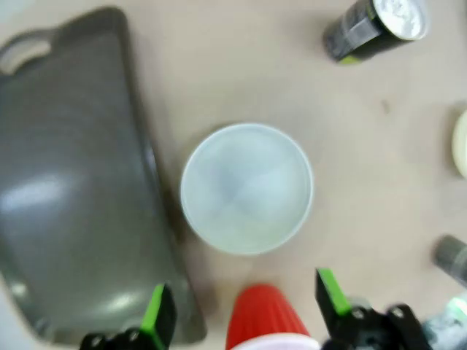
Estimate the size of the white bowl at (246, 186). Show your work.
Real size ~ 12.4 cm
Edge pixels: (246, 123), (246, 254)
Size in the image = 254 - 123 = 131 px
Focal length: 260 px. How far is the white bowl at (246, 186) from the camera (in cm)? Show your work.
Distance = focal length * real size / size in the image = 260 * 12.4 / 131 = 24.6 cm
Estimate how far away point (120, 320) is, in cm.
29.0
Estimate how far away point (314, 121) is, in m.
0.26
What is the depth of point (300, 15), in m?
0.23
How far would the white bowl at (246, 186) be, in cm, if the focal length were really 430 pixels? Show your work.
Distance = focal length * real size / size in the image = 430 * 12.4 / 131 = 40.7 cm
